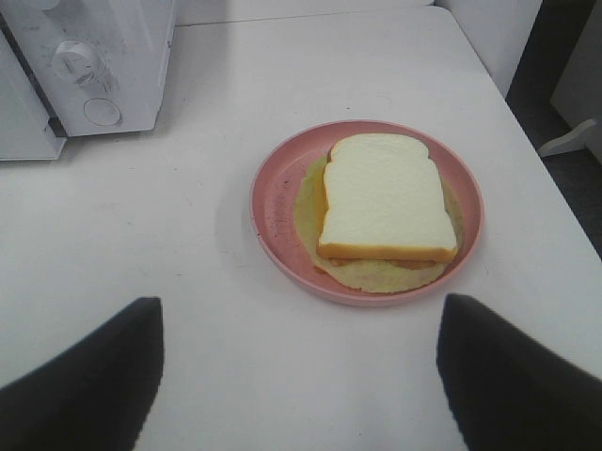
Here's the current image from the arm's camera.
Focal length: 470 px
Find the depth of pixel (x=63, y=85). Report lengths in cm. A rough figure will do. I'd say 46 centimetres.
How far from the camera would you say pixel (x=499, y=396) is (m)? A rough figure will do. Estimated at 0.09 metres.
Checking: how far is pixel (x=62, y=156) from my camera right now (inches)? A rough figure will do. Around 20 inches.
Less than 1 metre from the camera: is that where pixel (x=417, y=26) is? Yes.
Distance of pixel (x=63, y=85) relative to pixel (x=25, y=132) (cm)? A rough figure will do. About 7 centimetres, straight-line.
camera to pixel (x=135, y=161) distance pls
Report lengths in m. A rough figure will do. Pixel (x=135, y=161) sits about 0.51 metres away.
